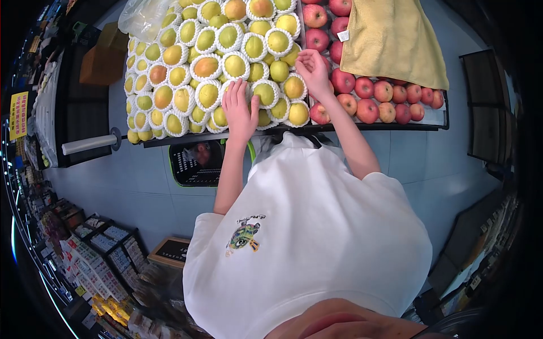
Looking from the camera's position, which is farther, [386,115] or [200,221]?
[386,115]

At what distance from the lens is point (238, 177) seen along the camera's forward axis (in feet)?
1.499

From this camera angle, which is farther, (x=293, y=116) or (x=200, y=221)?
(x=293, y=116)

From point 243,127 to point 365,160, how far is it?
1.060ft

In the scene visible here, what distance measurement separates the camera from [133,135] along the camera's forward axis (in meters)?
0.593

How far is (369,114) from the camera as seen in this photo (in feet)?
1.542

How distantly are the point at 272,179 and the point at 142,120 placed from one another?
536mm

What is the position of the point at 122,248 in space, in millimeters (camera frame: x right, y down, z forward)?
(-1859, 1186, 1512)

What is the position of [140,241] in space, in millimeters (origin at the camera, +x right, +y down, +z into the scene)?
(-1777, 1197, 1847)

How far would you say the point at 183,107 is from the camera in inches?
19.38

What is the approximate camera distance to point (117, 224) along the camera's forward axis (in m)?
1.919

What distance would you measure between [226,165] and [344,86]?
0.438 meters

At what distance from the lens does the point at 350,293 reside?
144 mm

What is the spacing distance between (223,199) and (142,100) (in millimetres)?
453

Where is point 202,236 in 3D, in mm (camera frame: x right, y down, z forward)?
(-125, 161, 322)

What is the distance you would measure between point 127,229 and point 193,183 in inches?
68.40

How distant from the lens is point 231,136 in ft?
1.515

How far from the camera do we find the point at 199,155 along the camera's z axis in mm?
1491

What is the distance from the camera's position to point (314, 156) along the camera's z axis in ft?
1.337

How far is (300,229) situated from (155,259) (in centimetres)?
188.2

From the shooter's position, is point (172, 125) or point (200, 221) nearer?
point (200, 221)
